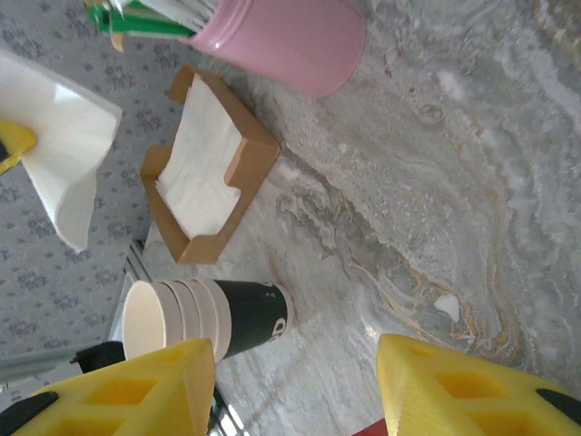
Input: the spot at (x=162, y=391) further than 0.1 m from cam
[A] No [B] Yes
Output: A
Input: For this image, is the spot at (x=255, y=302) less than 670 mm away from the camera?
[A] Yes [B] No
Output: A
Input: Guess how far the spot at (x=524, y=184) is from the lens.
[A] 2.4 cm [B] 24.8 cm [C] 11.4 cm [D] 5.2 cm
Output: B
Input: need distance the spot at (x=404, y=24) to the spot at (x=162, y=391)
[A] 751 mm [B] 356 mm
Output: B
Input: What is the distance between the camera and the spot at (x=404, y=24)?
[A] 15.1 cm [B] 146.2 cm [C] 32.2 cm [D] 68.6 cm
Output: C
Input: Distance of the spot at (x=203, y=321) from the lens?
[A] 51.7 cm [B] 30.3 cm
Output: B
